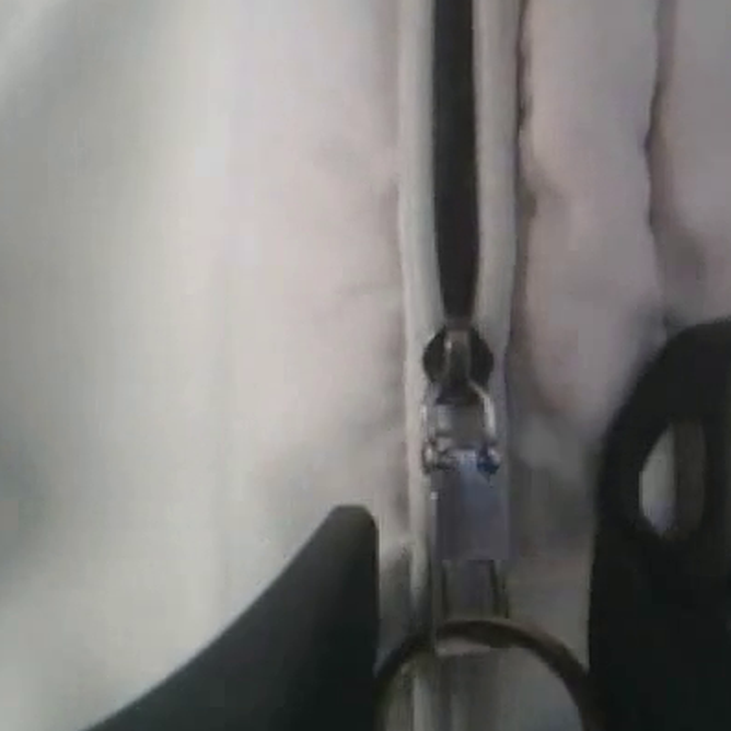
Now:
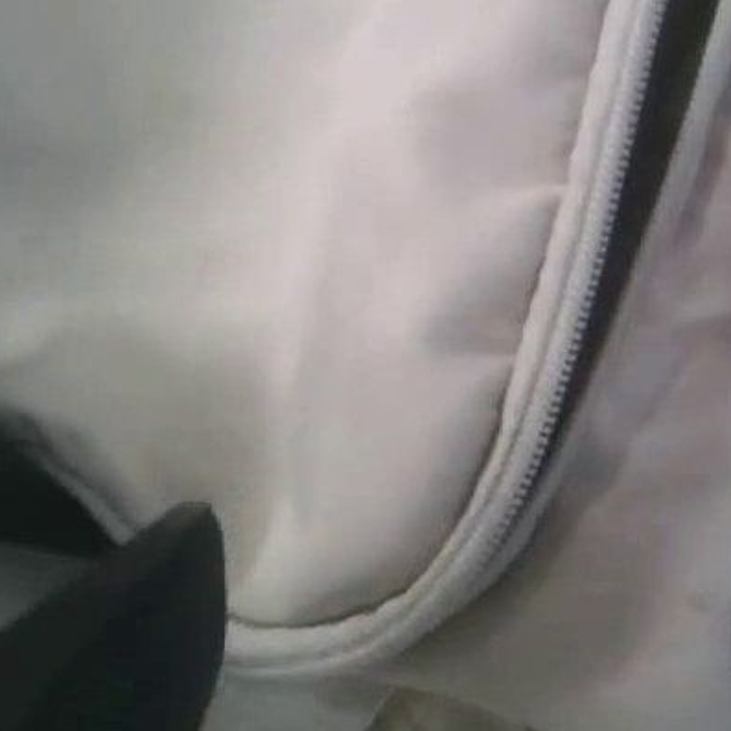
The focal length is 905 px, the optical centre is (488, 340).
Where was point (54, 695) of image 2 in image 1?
on the gripper
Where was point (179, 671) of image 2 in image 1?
on the gripper
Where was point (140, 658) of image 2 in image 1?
on the gripper
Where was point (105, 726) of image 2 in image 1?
on the gripper
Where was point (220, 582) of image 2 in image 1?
on the gripper
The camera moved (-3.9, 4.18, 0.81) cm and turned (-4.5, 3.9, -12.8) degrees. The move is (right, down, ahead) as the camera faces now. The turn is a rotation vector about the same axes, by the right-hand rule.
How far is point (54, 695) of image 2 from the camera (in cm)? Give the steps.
Same point in image 1: it moves with the camera, so can't triangulate
Estimated depth ≈ 7.4 cm
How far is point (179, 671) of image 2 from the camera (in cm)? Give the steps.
Same point in image 1: it moves with the camera, so can't triangulate
Estimated depth ≈ 10.3 cm
